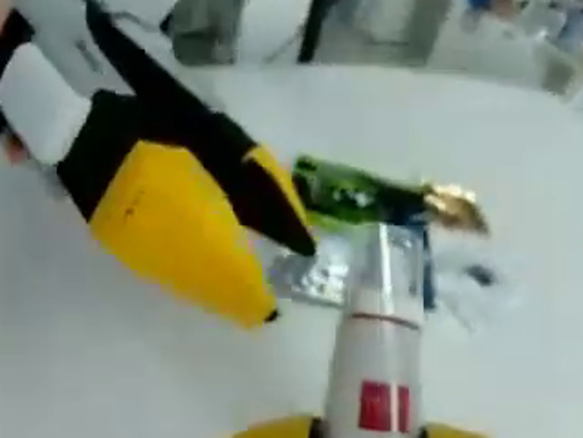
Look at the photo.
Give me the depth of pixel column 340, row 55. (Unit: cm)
272.9 centimetres

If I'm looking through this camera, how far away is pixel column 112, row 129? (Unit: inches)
3.4 inches

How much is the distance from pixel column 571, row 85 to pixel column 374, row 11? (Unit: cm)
194.0 centimetres

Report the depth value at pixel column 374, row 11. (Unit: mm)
3162 millimetres

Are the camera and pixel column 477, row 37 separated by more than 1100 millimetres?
yes

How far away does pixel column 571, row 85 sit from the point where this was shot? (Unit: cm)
186.6 centimetres

